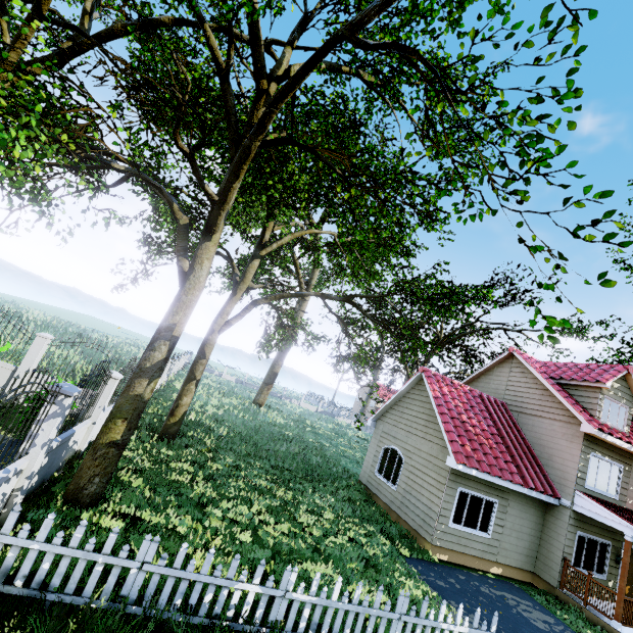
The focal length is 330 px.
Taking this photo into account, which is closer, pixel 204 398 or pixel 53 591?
pixel 53 591

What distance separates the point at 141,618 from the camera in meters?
4.97

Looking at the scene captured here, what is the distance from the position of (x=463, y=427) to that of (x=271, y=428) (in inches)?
570

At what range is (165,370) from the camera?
70.7 feet

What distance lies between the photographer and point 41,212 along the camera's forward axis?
8085 millimetres

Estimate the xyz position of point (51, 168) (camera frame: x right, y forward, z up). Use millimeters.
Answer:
(-7790, 9591, 4342)

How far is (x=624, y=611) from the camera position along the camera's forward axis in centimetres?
1053

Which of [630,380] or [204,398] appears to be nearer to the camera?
[630,380]

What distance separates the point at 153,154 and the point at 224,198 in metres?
6.17

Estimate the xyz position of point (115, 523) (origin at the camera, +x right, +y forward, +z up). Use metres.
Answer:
(-3.99, 6.58, -4.11)

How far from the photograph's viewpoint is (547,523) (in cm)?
1306

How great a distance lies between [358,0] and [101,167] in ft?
30.5

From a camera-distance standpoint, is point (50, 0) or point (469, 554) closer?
point (50, 0)

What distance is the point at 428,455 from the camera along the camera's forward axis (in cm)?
1340

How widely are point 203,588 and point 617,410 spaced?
16755 millimetres

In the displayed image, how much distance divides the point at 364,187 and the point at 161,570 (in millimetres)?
9118

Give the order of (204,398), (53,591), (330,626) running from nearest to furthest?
(53,591) < (330,626) < (204,398)

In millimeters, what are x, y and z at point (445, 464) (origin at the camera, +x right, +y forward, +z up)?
(4743, 12052, -5414)

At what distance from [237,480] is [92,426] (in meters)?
4.77

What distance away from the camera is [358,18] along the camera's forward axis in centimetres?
520

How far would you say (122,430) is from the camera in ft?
23.2

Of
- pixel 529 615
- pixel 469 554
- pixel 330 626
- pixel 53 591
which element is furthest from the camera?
pixel 469 554

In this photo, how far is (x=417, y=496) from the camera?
1307 centimetres
